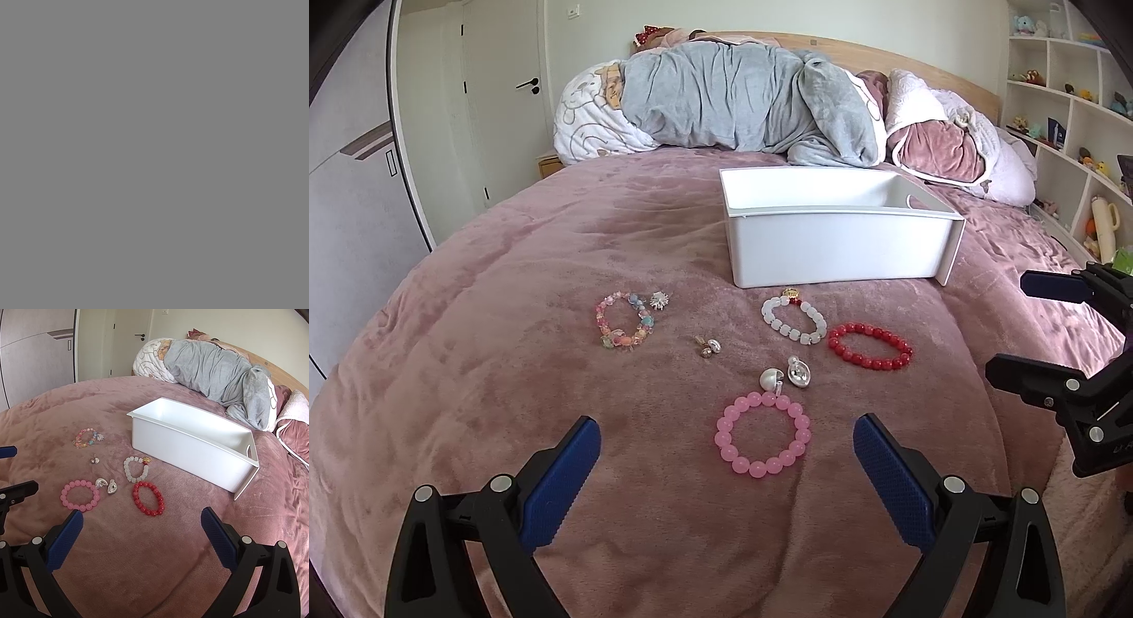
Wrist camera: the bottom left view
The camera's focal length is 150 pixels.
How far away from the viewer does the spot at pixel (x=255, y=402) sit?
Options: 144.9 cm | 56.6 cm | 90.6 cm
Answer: 56.6 cm
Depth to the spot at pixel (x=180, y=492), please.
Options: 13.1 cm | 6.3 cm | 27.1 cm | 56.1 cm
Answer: 27.1 cm
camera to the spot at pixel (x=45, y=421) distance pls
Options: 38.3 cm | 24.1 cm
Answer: 38.3 cm
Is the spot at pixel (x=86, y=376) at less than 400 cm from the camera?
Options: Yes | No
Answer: Yes
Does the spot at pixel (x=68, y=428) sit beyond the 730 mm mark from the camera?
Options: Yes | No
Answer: No
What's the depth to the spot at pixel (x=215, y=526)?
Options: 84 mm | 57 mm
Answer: 84 mm
